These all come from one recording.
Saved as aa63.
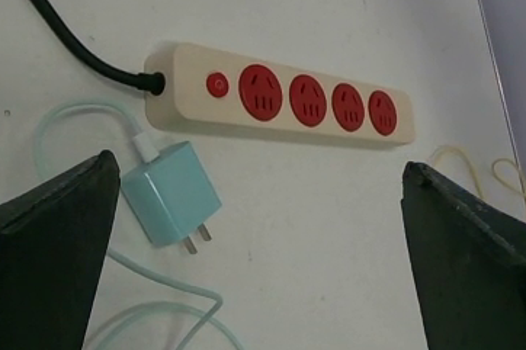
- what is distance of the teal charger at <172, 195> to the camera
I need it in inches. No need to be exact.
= 12
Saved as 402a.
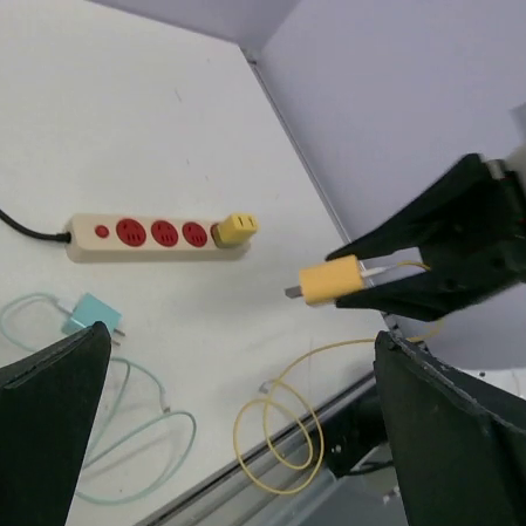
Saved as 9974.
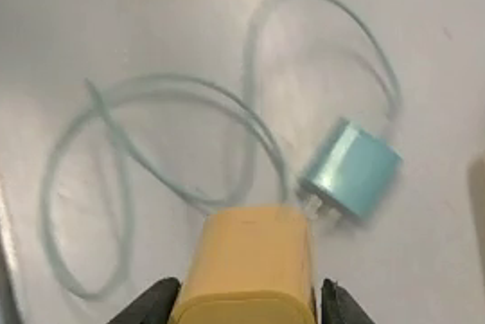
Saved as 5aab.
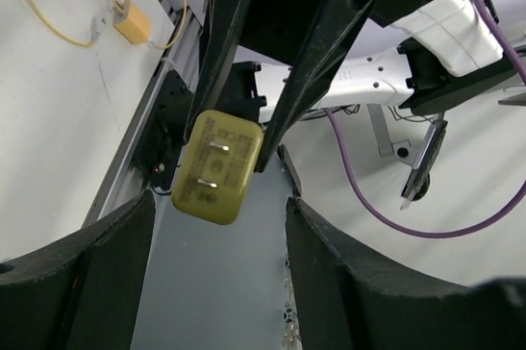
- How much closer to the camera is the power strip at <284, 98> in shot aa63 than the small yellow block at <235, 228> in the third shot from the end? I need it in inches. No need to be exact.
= 8
